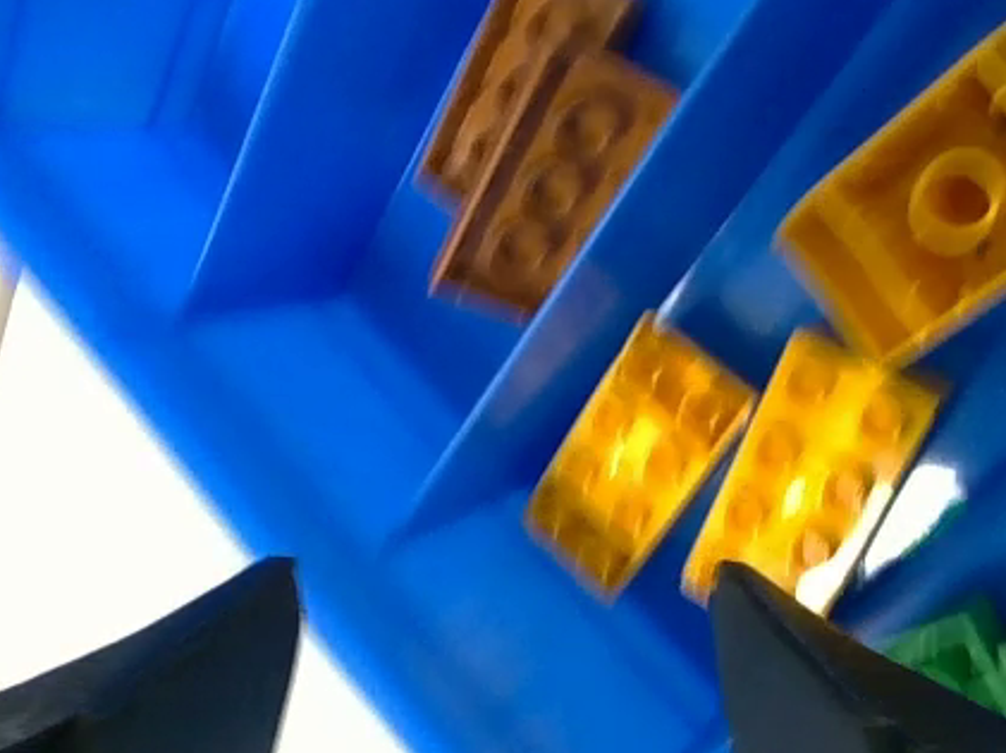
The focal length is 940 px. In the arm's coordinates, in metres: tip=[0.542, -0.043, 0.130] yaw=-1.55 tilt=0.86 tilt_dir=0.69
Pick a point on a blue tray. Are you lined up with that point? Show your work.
Blue tray: at (175, 99)
Where the gripper would land, going straight down: (712, 486)
Offset right in the picture ≈ -0.183 m
Offset up in the picture ≈ 0.095 m
Picture right, in the arm's axes = (cos(yaw), sin(yaw)) = (cos(-1.55), sin(-1.55)) = (0.021, -1.000)
Picture up, in the arm's axes = (-sin(yaw), cos(yaw)) = (1.000, 0.021)
Move = offset right · picture right + offset up · picture up = -0.183 · (0.021, -1.000) + 0.095 · (1.000, 0.021) = (0.091, 0.185) m
New position = tip + move = (0.542, -0.043) + (0.091, 0.185) = (0.633, 0.142) m
Distance to move = √(0.091² + 0.185²) = 0.206 m
Lined up (within 0.02 m)? 0.206 ≥ 0.02, so no
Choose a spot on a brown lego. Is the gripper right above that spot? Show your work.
Brown lego: at (591, 113)
Where the gripper would land, going straight down: (712, 486)
Offset right in the picture ≈ -0.033 m
Offset up in the picture ≈ 0.080 m
Picture right, in the arm's axes = (cos(yaw), sin(yaw)) = (cos(-1.55), sin(-1.55)) = (0.021, -1.000)
Picture up, in the arm's axes = (-sin(yaw), cos(yaw)) = (1.000, 0.021)
Move = offset right · picture right + offset up · picture up = -0.033 · (0.021, -1.000) + 0.080 · (1.000, 0.021) = (0.079, 0.035) m
New position = tip + move = (0.542, -0.043) + (0.079, 0.035) = (0.621, -0.008) m
Distance to move = √(0.079² + 0.035²) = 0.086 m
Lined up (within 0.02 m)? 0.086 ≥ 0.02, so no
